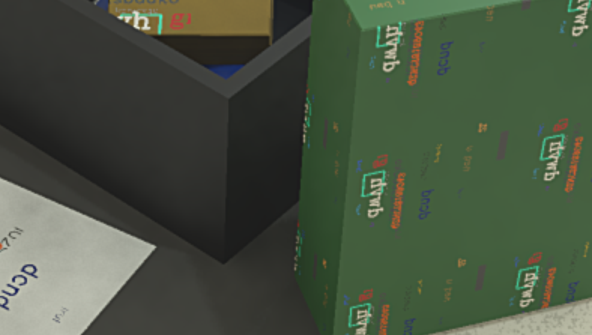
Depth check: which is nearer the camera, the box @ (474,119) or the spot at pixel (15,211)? box @ (474,119)
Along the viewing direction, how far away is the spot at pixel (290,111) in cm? 103.7
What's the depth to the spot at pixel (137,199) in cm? 107.9
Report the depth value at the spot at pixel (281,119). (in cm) 103.3
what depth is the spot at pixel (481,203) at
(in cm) 97.0
